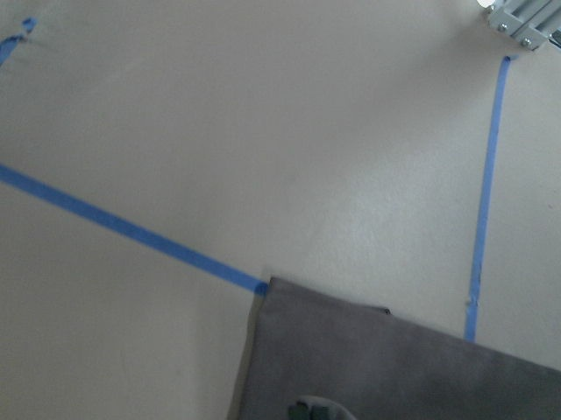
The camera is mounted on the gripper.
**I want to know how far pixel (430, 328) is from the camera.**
It's roughly 313 mm from the lens.

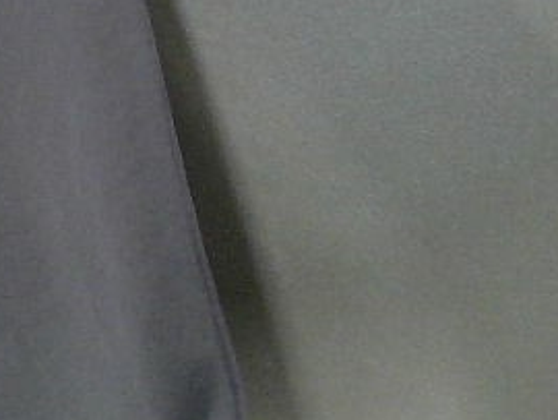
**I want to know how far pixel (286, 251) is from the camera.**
It's roughly 230 mm from the lens.

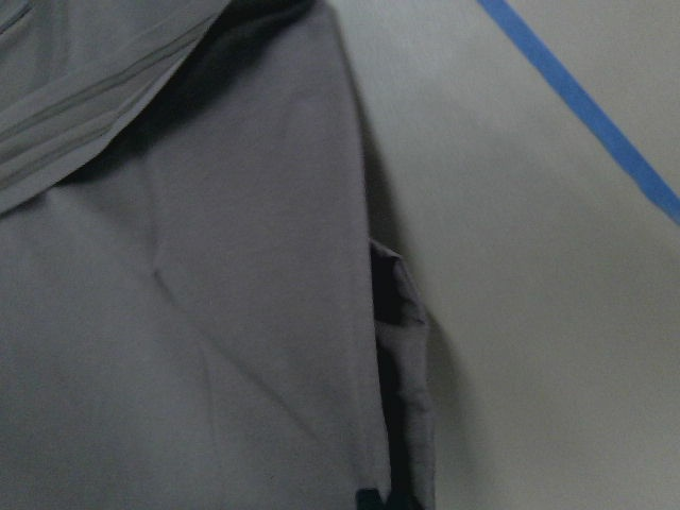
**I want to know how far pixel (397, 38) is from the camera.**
It's roughly 246 mm from the lens.

